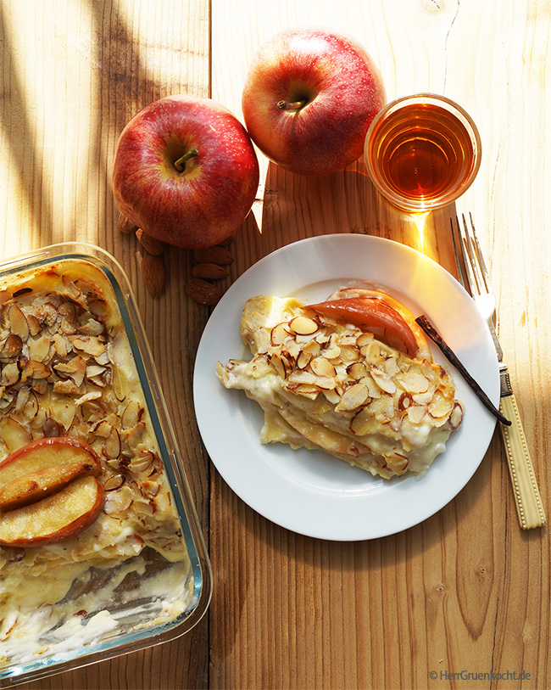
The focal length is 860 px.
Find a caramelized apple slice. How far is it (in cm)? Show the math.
Pixel: (379, 319)
Endpoints: (308, 305), (430, 350)
Size in the image = sqrt((430 - 308)^2 + (350 - 305)^2) = 130 px
Physical size: about 7.4 cm
Distance from the camera = focal length * physical size / size in the image = 860 * 7.4 / 130 = 49.0 cm
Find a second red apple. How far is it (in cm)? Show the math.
Pixel: (311, 99)
Endpoints: (299, 172), (323, 30)
Size in the image = sqrt((323 - 299)^2 + (172 - 30)^2) = 144 px
Physical size: about 8.0 cm
Distance from the camera = focal length * physical size / size in the image = 860 * 8.0 / 144 = 47.8 cm
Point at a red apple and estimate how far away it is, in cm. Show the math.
Pixel: (186, 171)
Endpoints: (162, 98), (208, 246)
Size in the image = sqrt((208 - 162)^2 + (246 - 98)^2) = 155 px
Physical size: about 8.5 cm
Distance from the camera = focal length * physical size / size in the image = 860 * 8.5 / 155 = 47.2 cm
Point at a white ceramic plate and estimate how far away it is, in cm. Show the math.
Pixel: (319, 474)
Endpoints: (298, 532), (387, 242)
Size in the image = sqrt((387 - 298)^2 + (532 - 242)^2) = 303 px
Physical size: about 17.6 cm
Distance from the camera = focal length * physical size / size in the image = 860 * 17.6 / 303 = 50.0 cm
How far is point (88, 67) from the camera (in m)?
0.533
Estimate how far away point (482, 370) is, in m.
0.497
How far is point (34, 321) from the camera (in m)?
0.462
